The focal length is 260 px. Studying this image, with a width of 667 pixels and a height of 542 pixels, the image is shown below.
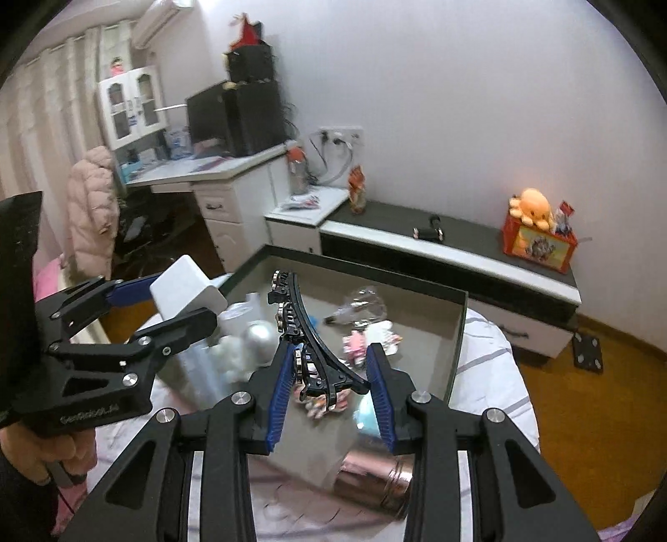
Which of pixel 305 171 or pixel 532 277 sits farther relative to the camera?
pixel 305 171

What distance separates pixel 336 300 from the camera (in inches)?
13.25

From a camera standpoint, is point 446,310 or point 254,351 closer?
point 254,351

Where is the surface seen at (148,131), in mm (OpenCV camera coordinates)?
(-1576, -1343, 1525)

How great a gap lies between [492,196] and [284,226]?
99.1cm

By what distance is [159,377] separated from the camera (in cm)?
20.6

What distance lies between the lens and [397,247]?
953mm

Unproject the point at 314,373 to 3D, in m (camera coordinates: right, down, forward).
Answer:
(-0.007, 0.042, 0.119)

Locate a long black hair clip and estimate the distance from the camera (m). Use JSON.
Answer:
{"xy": [306, 329], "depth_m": 0.129}

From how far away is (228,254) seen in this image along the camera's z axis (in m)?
1.314

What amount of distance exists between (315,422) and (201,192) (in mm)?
1191

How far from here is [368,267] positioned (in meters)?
0.301

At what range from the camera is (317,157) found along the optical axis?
1269mm

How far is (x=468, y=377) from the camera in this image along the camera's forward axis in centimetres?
23.0

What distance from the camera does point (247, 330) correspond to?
0.791ft

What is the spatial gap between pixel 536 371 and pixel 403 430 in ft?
4.211

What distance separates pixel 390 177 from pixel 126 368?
4.188ft

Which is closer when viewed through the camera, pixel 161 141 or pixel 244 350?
pixel 244 350
